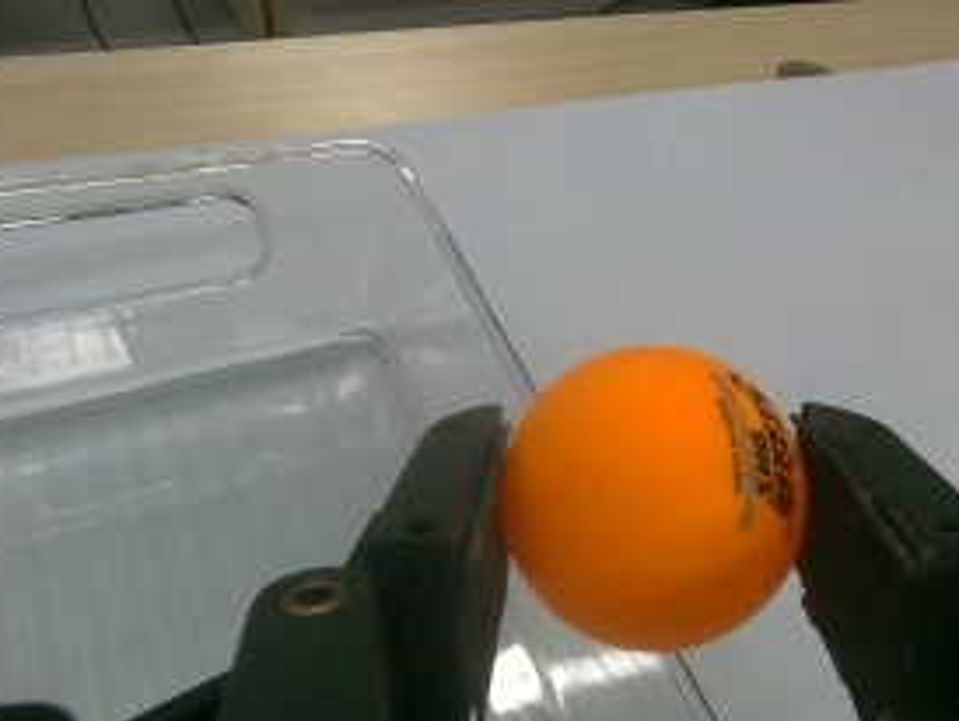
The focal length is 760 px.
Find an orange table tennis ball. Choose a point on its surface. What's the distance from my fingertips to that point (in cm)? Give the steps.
Where the fingertips would meet: at (642, 470), depth ≈ 11.4 cm
Orange table tennis ball: at (652, 481), depth ≈ 7.4 cm
Forward = object depth − fingertip depth = 7.4 − 11.4 = -4.0 cm
Right of the fingertips ≈ -0.2 cm
Down from the fingertips ≈ -0.2 cm
Straight-line distance = √(forward² + right² + down²) = √((-4.0)² + (-0.2)² + (-0.2)²) = 4.0 cm
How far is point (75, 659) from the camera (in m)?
0.188
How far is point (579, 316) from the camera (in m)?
0.286
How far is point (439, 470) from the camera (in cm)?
8.5
